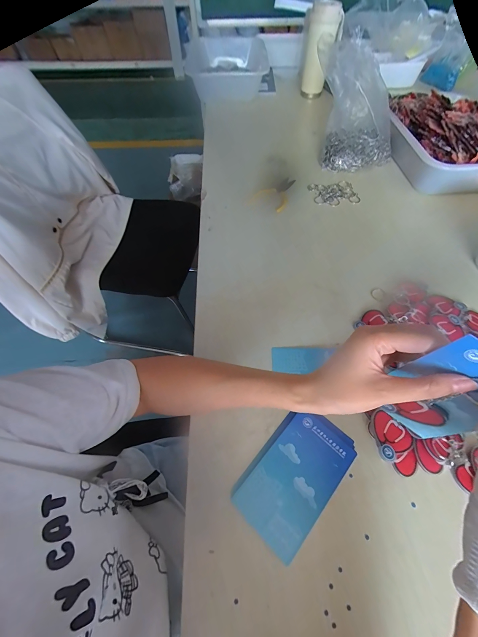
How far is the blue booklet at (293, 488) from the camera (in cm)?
29.2
